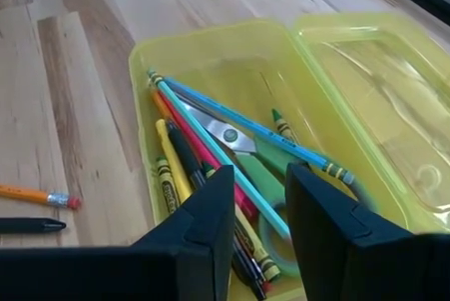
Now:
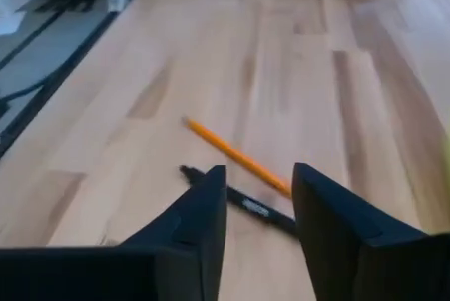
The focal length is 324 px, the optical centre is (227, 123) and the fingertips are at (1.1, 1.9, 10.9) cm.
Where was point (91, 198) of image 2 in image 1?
out of view
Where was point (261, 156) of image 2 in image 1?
out of view
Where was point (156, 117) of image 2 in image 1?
out of view
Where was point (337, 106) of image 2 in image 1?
[46, 77]
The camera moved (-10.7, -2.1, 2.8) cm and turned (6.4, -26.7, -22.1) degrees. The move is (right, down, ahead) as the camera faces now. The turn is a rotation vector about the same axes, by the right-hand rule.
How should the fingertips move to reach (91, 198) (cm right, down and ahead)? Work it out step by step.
In image 1: out of view, so can't triangulate
Estimated depth ≈ 26.0 cm
Right of the camera = (x - centre x) * depth / focal length = (91 - 227) * 26.0 / 324 = -10.9 cm
Down from the camera = (y - centre y) * depth / focal length = (198 - 123) * 26.0 / 324 = 6.0 cm
Offset = (right, down, depth) - fingertips = (-10.9, 6.0, 26.0) - (1.1, 1.9, 10.9) = (-12.0, 4.1, 15.1) cm
Between the fingers? no
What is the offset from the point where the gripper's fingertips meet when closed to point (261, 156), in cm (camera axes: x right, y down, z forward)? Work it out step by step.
In image 1: out of view, so can't triangulate
Estimated depth ≈ 27.9 cm
Right of the camera = (x - centre x) * depth / focal length = (261 - 227) * 27.9 / 324 = 2.9 cm
Down from the camera = (y - centre y) * depth / focal length = (156 - 123) * 27.9 / 324 = 2.8 cm
Offset = (right, down, depth) - fingertips = (2.9, 2.8, 27.9) - (1.1, 1.9, 10.9) = (1.8, 0.9, 17.0) cm
Between the fingers? no
